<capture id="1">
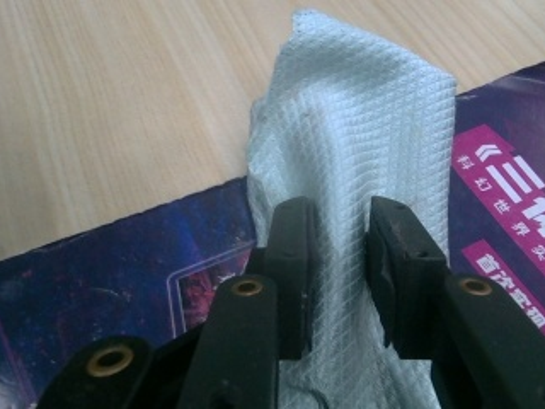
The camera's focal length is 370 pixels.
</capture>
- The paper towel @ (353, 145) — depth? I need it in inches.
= 3.8
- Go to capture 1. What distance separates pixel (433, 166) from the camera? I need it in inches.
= 4.1
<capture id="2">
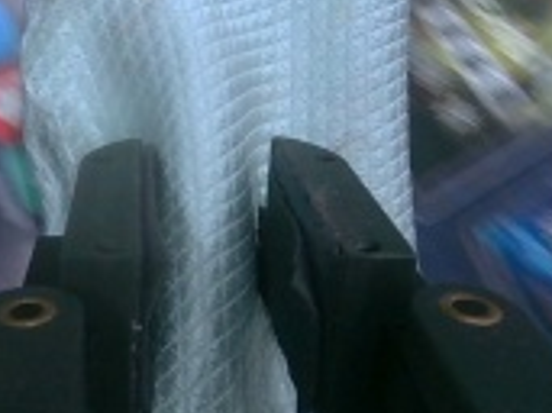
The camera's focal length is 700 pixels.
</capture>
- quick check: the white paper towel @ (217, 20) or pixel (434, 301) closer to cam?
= pixel (434, 301)
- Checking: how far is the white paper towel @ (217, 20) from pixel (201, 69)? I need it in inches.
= 0.3
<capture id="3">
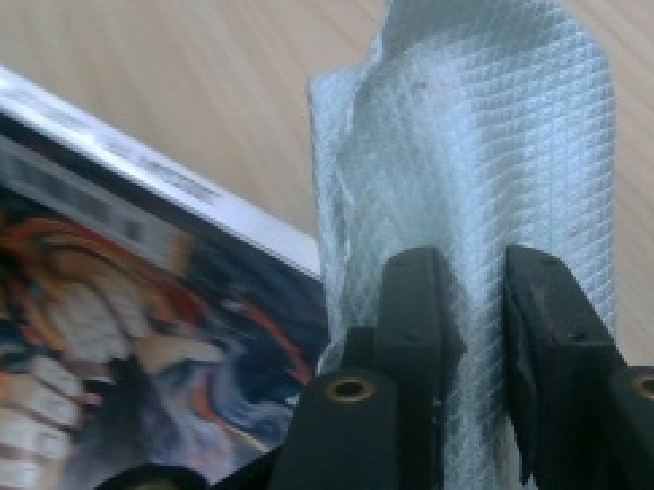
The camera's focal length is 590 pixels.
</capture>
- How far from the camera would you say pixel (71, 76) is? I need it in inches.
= 10.8
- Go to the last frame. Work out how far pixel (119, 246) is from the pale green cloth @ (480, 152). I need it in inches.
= 3.3
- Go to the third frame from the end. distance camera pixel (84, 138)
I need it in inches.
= 5.5
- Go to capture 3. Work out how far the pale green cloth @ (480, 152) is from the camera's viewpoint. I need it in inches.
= 3.7
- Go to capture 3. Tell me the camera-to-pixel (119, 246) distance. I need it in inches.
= 5.4
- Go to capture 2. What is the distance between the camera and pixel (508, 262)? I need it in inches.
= 5.1
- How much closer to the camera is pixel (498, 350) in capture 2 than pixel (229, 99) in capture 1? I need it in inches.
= 3.3
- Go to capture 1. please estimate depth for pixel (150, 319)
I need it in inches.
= 4.2
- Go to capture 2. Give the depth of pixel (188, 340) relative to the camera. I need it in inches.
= 3.4
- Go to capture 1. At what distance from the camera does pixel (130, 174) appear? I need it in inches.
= 5.3
